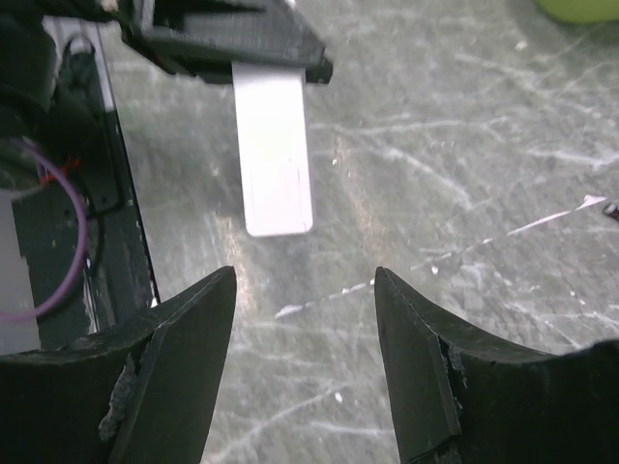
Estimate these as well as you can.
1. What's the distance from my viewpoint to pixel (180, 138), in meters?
0.403 m.
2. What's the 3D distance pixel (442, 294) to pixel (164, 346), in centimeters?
30.2 cm.
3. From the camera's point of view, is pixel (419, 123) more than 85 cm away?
No.
